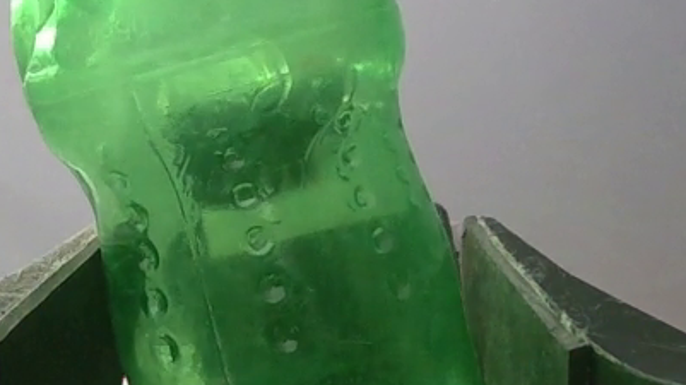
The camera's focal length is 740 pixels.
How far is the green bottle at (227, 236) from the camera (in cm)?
11.3
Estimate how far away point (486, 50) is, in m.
0.726
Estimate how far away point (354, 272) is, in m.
0.109
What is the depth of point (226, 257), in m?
0.107
